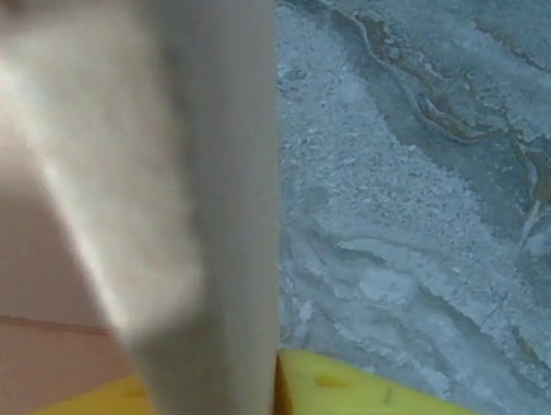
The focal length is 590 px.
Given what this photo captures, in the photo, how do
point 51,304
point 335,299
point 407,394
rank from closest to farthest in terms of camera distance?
point 407,394
point 51,304
point 335,299

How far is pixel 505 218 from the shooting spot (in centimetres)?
26.8

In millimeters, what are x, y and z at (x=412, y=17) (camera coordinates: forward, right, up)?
(289, 67, 94)

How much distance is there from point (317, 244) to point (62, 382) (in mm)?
154

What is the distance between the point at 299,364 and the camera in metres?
0.088

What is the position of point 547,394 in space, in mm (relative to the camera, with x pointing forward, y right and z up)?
(254, 111, -76)

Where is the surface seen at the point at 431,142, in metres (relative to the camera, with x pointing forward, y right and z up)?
(0.277, 0.072, 0.031)

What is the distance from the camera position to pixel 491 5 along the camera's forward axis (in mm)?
287

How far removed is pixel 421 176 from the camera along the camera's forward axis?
0.900ft

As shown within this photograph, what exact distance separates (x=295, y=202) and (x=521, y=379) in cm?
12.0

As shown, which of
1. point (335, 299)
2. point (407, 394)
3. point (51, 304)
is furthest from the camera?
point (335, 299)

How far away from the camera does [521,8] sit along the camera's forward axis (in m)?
0.286

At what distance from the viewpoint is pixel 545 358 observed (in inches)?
10.09

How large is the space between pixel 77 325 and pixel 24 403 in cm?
2.1

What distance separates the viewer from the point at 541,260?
264 millimetres

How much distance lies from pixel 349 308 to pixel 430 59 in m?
0.125

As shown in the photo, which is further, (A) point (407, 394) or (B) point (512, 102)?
(B) point (512, 102)

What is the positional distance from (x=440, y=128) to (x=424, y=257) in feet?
0.200

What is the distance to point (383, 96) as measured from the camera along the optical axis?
0.283 m

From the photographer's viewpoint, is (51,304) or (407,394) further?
(51,304)

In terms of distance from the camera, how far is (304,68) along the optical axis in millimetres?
288

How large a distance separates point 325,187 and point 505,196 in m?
0.080
